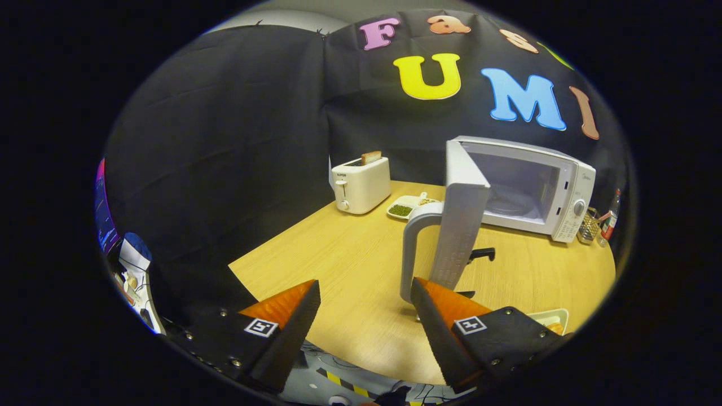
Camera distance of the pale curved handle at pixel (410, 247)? 6.1 inches
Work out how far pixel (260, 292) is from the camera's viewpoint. 11.9 inches
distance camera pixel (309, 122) 31.8 inches
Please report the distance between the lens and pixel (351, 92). 30.8 inches
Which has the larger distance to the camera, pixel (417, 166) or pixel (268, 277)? pixel (417, 166)
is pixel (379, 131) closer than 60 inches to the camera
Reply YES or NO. YES
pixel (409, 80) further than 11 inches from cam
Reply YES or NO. YES
